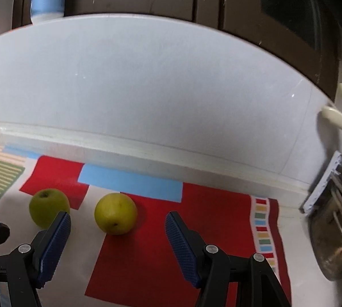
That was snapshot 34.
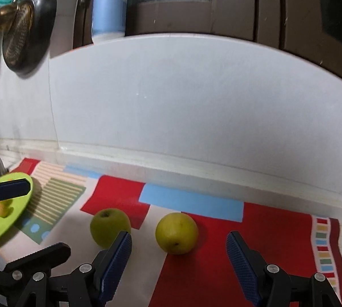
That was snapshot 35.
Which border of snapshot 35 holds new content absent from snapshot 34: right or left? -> left
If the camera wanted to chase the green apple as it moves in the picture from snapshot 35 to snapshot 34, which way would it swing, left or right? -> left
